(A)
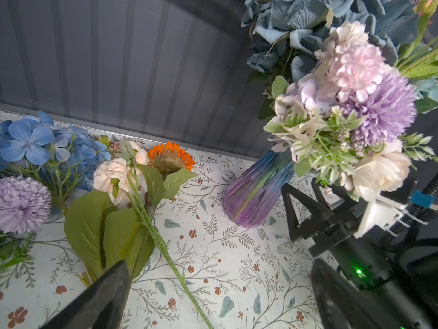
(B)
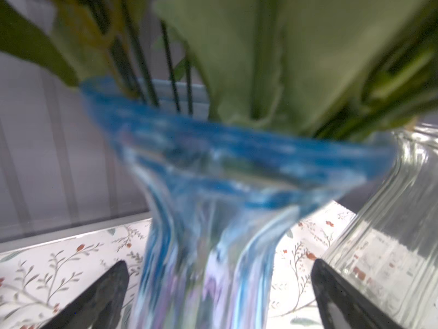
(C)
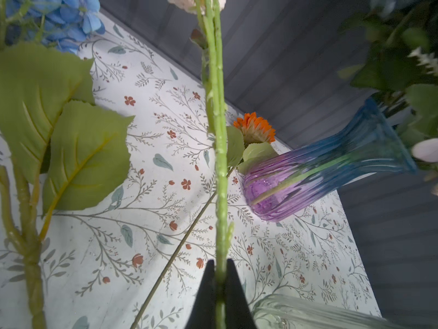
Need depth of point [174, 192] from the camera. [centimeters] 25.6 cm
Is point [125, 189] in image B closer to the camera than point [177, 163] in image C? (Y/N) N
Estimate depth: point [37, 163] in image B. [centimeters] 24.8 cm
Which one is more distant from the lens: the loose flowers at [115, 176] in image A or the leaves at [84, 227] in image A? the loose flowers
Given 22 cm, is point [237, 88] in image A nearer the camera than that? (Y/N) N
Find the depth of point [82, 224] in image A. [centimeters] 24.7 cm
